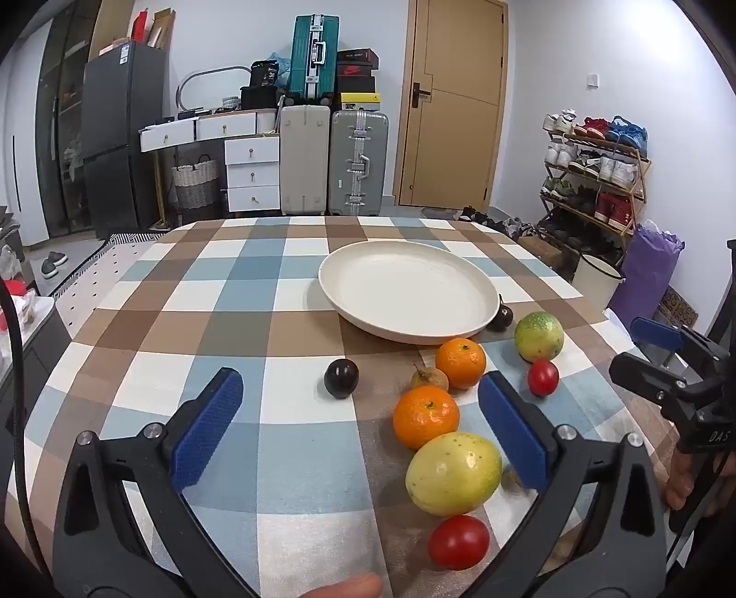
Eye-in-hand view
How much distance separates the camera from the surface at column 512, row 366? about 262 mm
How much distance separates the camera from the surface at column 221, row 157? about 1953 mm
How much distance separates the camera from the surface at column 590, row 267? about 1064 mm
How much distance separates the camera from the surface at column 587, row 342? about 294 mm
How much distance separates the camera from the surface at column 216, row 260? about 417 mm
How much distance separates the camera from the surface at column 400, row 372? about 255 mm
